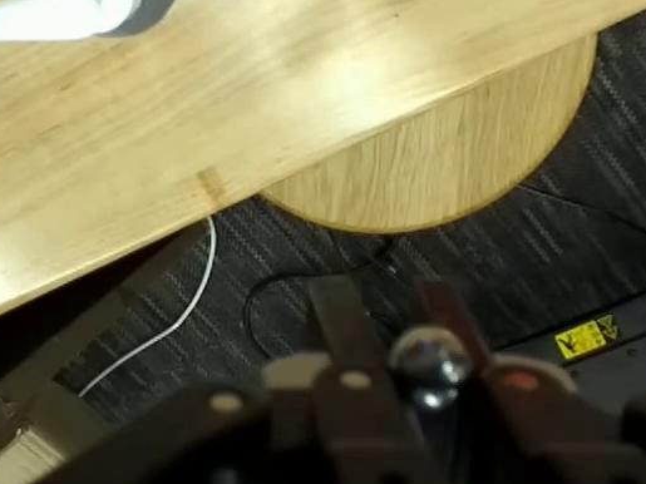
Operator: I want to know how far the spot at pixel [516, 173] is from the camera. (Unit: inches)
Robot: About 33.1 inches.
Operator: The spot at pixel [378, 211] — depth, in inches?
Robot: Somewhere near 33.4 inches.
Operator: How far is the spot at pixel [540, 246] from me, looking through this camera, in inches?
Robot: Estimated at 65.4 inches.
